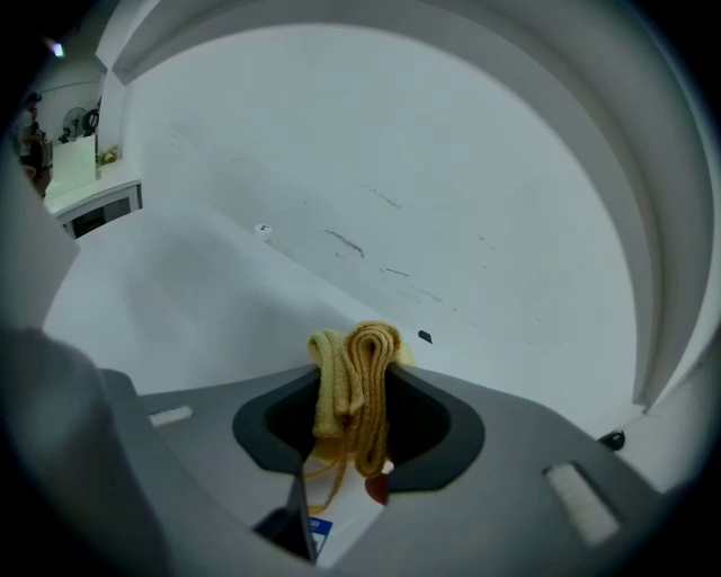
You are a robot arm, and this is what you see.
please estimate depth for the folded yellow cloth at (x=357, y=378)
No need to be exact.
Depth: 87 millimeters.
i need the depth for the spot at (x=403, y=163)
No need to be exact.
209 millimeters from the camera.
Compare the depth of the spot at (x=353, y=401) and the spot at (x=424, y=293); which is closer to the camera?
I'd say the spot at (x=353, y=401).
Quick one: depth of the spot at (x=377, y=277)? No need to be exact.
About 310 millimeters.
